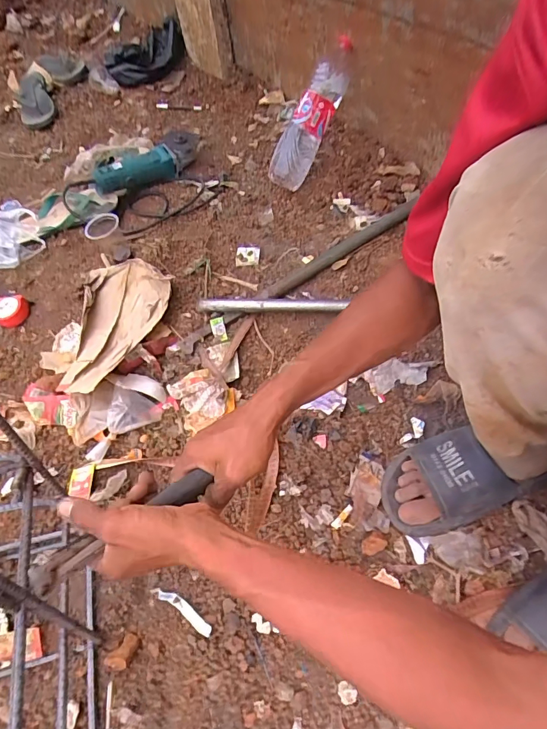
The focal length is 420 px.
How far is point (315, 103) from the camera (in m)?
0.893
